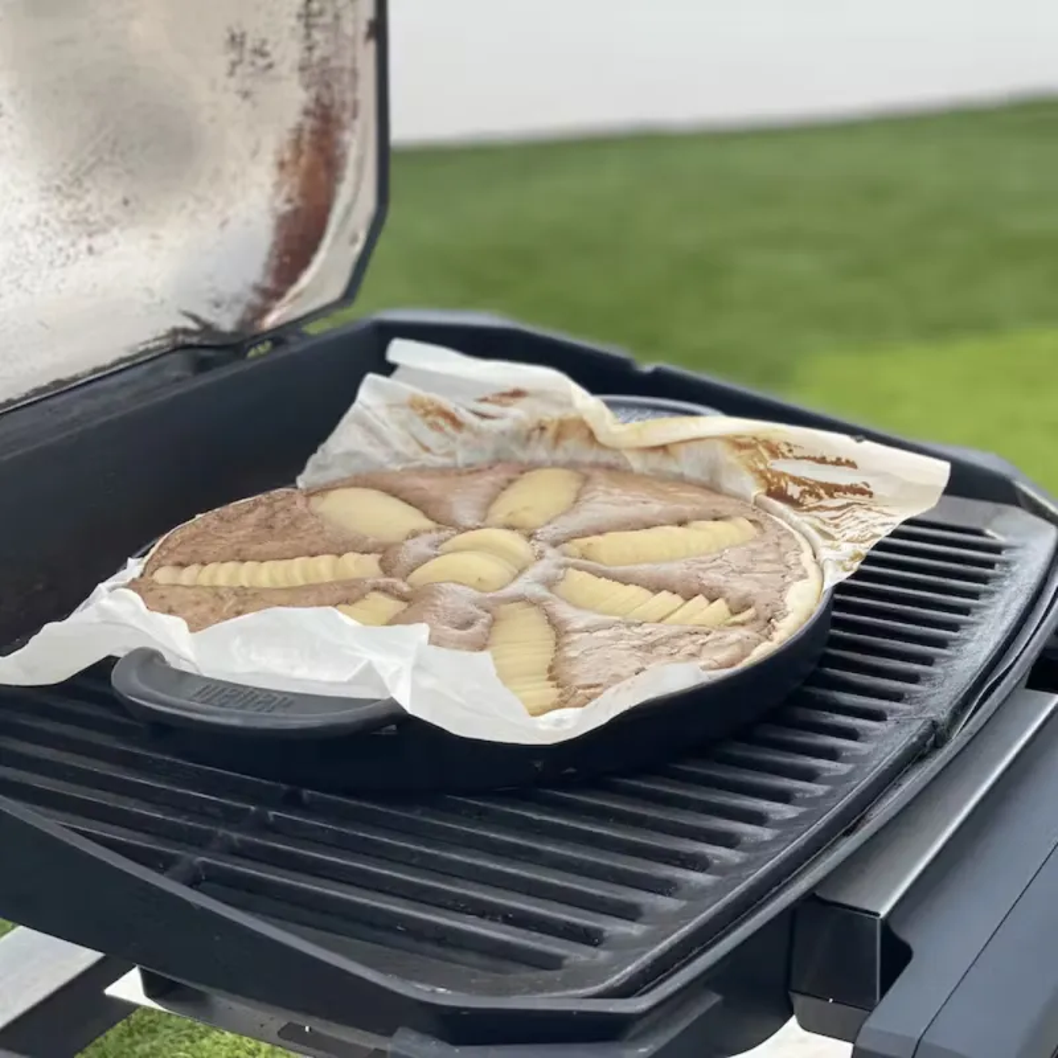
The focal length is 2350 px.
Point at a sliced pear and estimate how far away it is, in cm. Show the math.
Pixel: (271, 573)
Edge pixels: (152, 578), (380, 568)
Size in pixels = sqrt((380 - 152)**2 + (578 - 568)**2) = 228 px
Actual size ~ 10.1 cm
Distance from the camera = focal length * actual size / size in pixels = 2350 * 10.1 / 228 = 104.1 cm
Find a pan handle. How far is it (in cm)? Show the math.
Pixel: (240, 702)
Edge pixels: (113, 684), (404, 716)
Size in pixels = sqrt((404 - 113)**2 + (716 - 684)**2) = 293 px
Actual size ~ 11.1 cm
Distance from the camera = focal length * actual size / size in pixels = 2350 * 11.1 / 293 = 89.0 cm
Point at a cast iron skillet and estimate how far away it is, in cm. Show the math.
Pixel: (423, 746)
Edge pixels: (159, 741), (810, 672)
Size in pixels = sqrt((810 - 159)**2 + (741 - 672)**2) = 655 px
Actual size ~ 24.9 cm
Distance from the camera = focal length * actual size / size in pixels = 2350 * 24.9 / 655 = 89.3 cm
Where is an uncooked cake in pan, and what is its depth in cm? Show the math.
Pixel: (511, 570)
Edge pixels: (156, 549), (817, 586)
Size in pixels = sqrt((817 - 156)**2 + (586 - 549)**2) = 662 px
Actual size ~ 29.2 cm
Distance from the camera = focal length * actual size / size in pixels = 2350 * 29.2 / 662 = 103.7 cm
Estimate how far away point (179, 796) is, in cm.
89.9
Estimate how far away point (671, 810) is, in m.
0.889
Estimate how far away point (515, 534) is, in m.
1.058
